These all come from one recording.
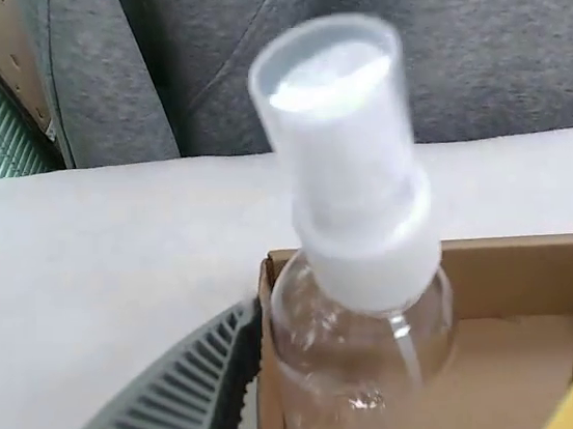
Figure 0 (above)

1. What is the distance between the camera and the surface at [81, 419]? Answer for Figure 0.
18.4 centimetres.
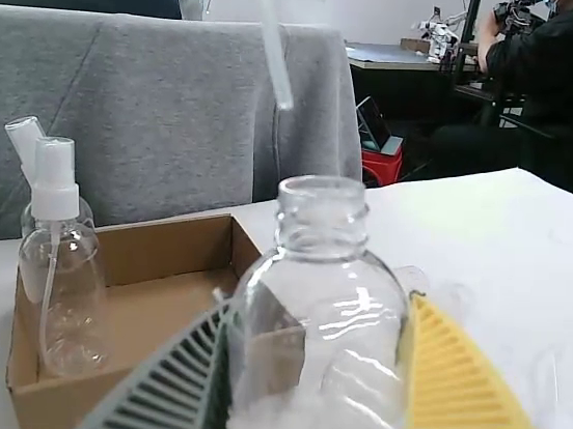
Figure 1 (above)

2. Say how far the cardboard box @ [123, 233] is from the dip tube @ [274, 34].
26.4 centimetres.
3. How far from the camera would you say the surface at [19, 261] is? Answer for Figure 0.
22.7 centimetres.
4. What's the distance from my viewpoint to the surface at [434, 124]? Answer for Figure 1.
220.2 centimetres.
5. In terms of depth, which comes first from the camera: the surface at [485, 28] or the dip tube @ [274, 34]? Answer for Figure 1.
The dip tube @ [274, 34].
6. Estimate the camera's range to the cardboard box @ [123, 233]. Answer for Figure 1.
36.9 centimetres.
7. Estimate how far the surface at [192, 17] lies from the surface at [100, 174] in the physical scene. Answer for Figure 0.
9.5 centimetres.
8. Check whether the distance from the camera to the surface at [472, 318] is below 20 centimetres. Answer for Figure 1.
No.
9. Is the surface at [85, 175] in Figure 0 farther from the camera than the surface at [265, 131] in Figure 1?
No.
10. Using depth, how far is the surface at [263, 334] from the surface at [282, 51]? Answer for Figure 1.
46.1 centimetres.
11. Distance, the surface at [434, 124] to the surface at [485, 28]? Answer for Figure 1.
56.2 centimetres.
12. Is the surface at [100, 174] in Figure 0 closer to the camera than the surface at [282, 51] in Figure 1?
Yes.
